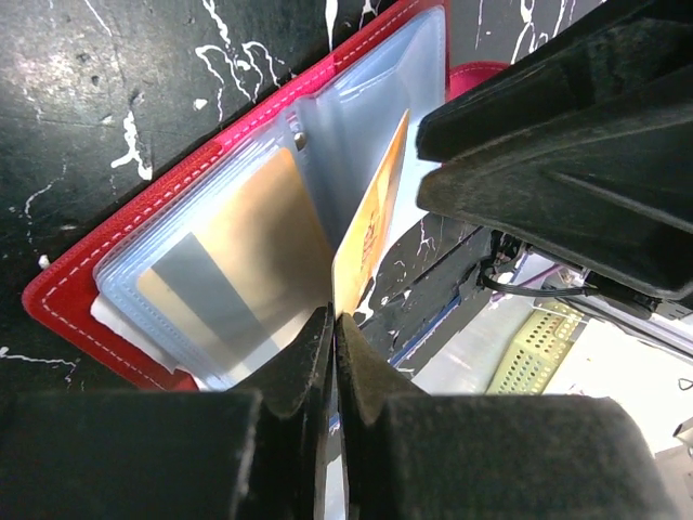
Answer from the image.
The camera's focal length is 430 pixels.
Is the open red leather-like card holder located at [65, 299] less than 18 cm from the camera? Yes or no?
Yes
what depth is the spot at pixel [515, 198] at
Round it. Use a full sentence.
The scene depth at the spot at pixel [515, 198] is 12 cm.
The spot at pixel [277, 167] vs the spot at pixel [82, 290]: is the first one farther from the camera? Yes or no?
Yes
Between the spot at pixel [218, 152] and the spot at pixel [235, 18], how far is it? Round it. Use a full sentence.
Going straight from the spot at pixel [235, 18] to the spot at pixel [218, 152] covers 3 cm.
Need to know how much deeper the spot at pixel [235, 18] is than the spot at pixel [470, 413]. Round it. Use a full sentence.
With the spot at pixel [470, 413] set to zero depth, the spot at pixel [235, 18] sits at 7 cm.
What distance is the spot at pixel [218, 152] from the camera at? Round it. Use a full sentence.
The estimated depth of the spot at pixel [218, 152] from the camera is 11 cm.
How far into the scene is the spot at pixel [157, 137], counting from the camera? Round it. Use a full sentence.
The distance from the camera to the spot at pixel [157, 137] is 10 cm.
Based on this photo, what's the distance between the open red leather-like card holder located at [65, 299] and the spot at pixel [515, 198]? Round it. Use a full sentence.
The distance separating the open red leather-like card holder located at [65, 299] and the spot at pixel [515, 198] is roughly 12 cm.
